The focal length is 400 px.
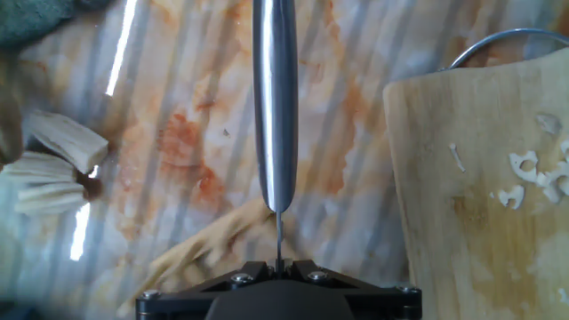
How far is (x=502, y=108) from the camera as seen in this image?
1.203ft

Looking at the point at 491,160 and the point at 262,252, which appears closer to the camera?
the point at 491,160

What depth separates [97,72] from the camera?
1.296 ft

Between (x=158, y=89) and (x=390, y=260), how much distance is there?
289 mm

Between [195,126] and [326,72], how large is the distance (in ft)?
0.460

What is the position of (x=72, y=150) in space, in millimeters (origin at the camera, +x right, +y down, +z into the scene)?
(-205, -5, 385)

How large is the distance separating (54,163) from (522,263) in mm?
465

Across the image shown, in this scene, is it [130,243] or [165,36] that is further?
[130,243]

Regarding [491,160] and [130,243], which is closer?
[491,160]

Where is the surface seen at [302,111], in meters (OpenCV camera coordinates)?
(0.015, -0.044, 0.393)

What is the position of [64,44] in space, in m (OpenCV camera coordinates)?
(-0.216, -0.108, 0.392)

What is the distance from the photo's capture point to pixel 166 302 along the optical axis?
112mm

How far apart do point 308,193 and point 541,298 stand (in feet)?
0.815

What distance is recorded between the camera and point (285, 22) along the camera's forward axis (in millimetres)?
144

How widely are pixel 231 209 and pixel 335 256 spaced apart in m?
0.118

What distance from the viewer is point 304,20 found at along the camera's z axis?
0.380 meters

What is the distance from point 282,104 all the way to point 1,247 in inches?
16.90

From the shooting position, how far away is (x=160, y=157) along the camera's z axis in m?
0.406

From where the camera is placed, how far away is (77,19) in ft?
1.271

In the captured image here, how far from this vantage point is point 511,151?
371 millimetres

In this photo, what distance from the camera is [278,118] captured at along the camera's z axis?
0.150 m
